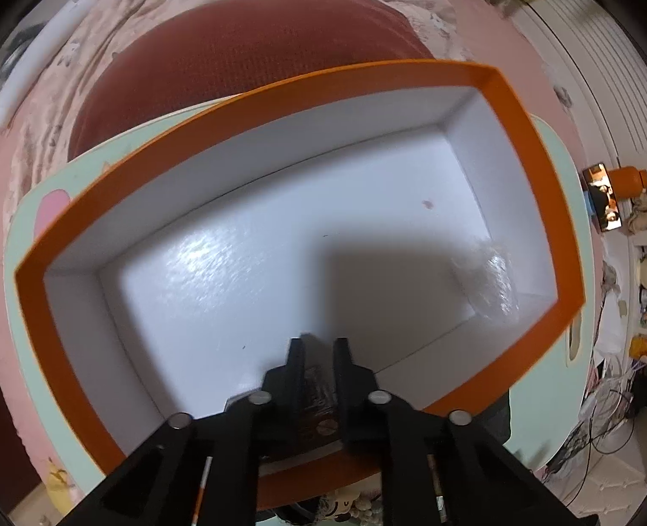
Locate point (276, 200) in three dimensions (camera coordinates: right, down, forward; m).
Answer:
(-0.023, -0.031, 0.128)

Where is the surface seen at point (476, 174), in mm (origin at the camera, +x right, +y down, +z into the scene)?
(93, -55, 135)

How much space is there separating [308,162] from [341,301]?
2.91 inches

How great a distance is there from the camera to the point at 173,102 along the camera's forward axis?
0.122m

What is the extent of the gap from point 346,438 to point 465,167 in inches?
6.20

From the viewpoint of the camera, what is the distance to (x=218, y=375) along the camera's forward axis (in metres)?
0.124

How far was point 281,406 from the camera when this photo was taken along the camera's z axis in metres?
0.076

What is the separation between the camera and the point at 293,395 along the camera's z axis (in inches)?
3.19

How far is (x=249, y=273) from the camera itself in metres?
0.126

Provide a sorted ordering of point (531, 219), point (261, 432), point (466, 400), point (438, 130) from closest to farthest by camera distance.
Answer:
point (261, 432) → point (466, 400) → point (531, 219) → point (438, 130)

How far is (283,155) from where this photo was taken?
4.46 inches

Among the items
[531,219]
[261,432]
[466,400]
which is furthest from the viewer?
[531,219]

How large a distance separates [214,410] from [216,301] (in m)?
0.065

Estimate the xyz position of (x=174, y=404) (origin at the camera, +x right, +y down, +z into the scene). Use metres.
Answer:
(-0.088, 0.082, 0.120)

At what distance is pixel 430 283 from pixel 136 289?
16.6 cm

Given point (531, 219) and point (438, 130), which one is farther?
point (438, 130)

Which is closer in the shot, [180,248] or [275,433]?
[275,433]

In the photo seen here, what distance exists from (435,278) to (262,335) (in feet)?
0.323

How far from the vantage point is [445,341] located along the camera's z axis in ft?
0.443

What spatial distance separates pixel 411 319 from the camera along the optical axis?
5.37 inches

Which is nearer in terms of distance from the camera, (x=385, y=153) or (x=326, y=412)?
(x=326, y=412)

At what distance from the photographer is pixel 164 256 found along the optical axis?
0.396ft

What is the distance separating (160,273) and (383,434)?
0.417 ft
